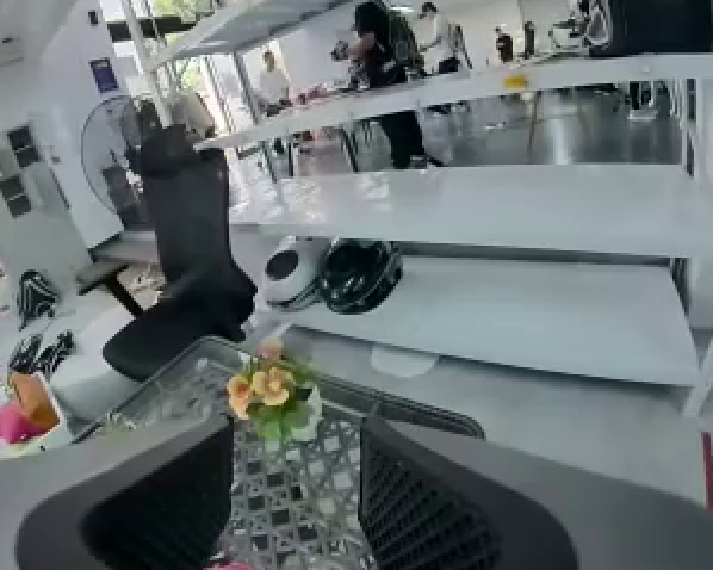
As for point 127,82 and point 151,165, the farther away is point 127,82.
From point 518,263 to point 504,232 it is 0.7 m.
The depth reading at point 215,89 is 4.9 m.
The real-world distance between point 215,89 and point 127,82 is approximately 1.5 m.
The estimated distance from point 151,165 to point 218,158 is 0.4 m.
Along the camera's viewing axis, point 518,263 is 1.6 m out.
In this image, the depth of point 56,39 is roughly 2.8 m.
